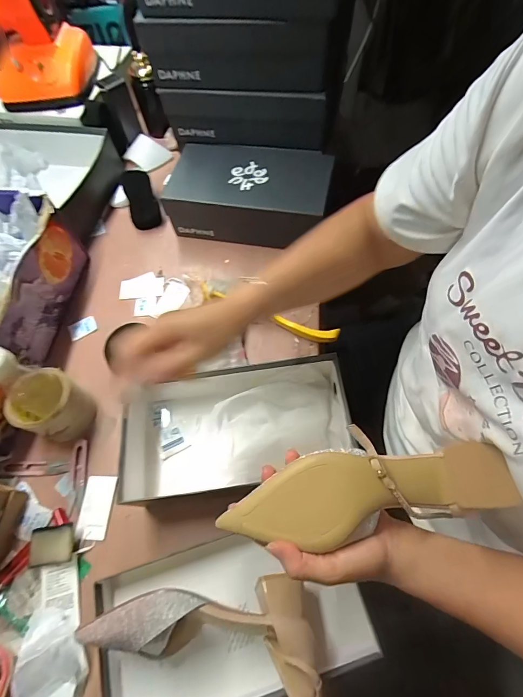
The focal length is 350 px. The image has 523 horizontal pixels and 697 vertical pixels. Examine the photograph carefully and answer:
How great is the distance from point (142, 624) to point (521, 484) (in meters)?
0.381

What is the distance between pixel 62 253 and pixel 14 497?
0.387 metres

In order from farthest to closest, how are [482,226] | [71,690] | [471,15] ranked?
1. [471,15]
2. [71,690]
3. [482,226]

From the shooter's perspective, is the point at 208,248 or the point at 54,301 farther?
the point at 208,248

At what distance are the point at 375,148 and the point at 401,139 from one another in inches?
3.62

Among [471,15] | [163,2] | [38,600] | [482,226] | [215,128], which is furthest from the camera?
[471,15]

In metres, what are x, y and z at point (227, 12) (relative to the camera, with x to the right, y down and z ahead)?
(-0.048, -0.475, 0.493)

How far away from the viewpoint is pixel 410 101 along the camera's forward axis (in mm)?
946

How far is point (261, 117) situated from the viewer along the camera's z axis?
0.623 m

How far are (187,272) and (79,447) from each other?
35.5 cm

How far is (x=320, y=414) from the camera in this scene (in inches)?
19.86

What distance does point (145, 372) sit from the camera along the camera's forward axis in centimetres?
30.5

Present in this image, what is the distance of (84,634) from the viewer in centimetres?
37.5

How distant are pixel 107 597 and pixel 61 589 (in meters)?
0.070

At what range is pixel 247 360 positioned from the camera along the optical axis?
57.5 centimetres

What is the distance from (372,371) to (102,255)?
0.549m

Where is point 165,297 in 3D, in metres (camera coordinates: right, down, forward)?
(-0.175, -0.092, 0.637)

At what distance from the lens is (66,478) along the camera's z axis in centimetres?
50.5

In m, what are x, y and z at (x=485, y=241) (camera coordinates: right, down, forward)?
(0.164, -0.078, 0.254)

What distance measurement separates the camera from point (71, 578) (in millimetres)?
445

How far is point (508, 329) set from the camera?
23.9cm

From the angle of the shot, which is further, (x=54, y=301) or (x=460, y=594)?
(x=54, y=301)
